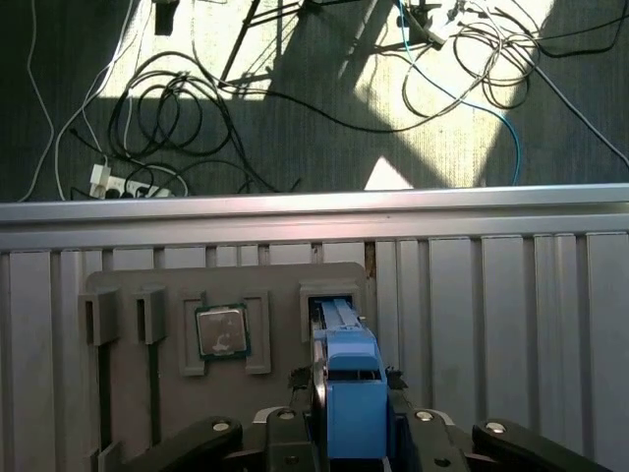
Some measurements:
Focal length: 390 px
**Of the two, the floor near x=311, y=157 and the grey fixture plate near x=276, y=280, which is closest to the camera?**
the grey fixture plate

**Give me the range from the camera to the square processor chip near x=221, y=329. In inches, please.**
10.7 in

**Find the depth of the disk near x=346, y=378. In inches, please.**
5.1 in

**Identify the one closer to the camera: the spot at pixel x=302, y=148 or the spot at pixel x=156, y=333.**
the spot at pixel x=156, y=333

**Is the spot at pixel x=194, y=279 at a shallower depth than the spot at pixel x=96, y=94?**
yes

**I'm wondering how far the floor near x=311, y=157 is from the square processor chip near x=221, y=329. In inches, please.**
35.7 in

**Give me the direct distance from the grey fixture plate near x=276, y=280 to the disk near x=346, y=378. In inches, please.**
6.3 in

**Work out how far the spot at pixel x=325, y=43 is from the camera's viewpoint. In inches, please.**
44.4 in

